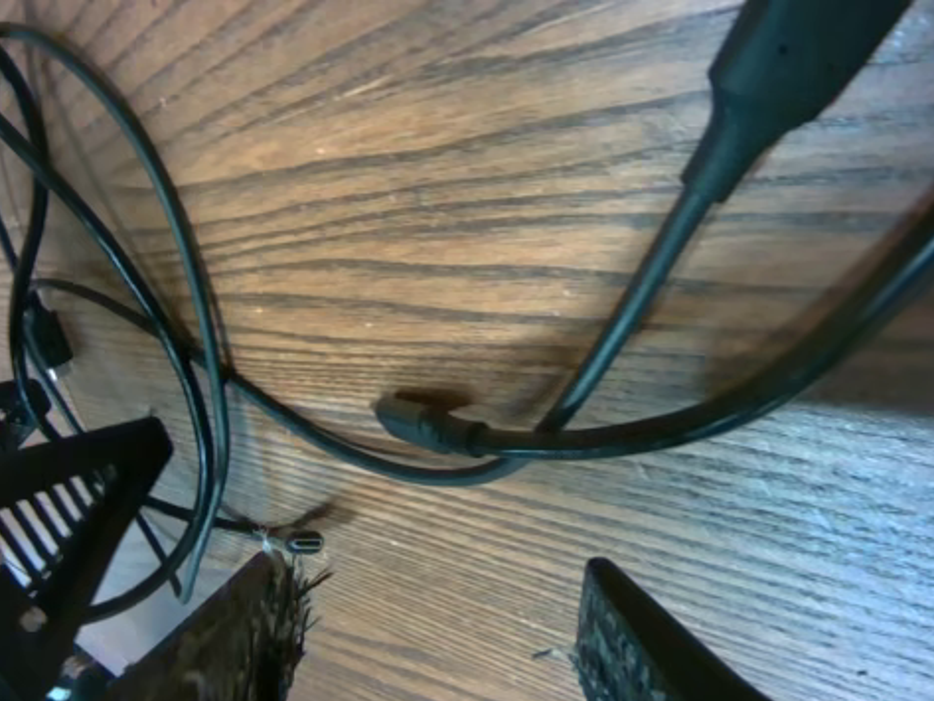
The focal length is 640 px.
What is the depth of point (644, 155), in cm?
9.4
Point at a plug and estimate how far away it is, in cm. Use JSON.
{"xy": [800, 42], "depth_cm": 7.0}
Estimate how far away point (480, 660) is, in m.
0.188
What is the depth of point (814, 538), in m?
0.105
